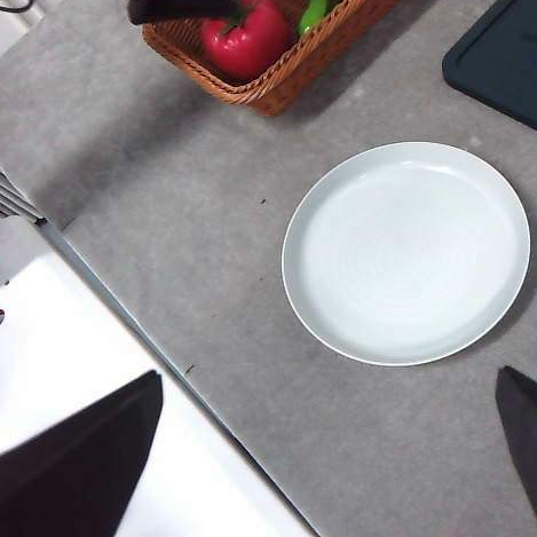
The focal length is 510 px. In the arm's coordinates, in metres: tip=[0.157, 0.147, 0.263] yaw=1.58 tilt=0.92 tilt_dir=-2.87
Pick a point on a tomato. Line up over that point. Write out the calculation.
Tomato: at (246, 39)
Spot straight below the gripper: (451, 489)
Offset right in the picture ≈ -0.137 m
Offset up in the picture ≈ 0.376 m
Picture right, in the arm's axes = (cos(yaw), sin(yaw)) = (cos(1.58), sin(1.58)) = (-0.009, 1.000)
Picture up, in the arm's axes = (-sin(yaw), cos(yaw)) = (-1.000, -0.009)
Move = offset right × picture right + offset up × picture up = -0.137 × (-0.009, 1.000) + 0.376 × (-1.000, -0.009) = (-0.375, -0.140) m
Target = tip + move = (0.157, 0.147) + (-0.375, -0.140) = (-0.218, 0.007) m
Distance to move = √((-0.375)² + (-0.140)²) = 0.400 m
Already lined up (within 0.02 m)? 0.400 ≥ 0.02, so no
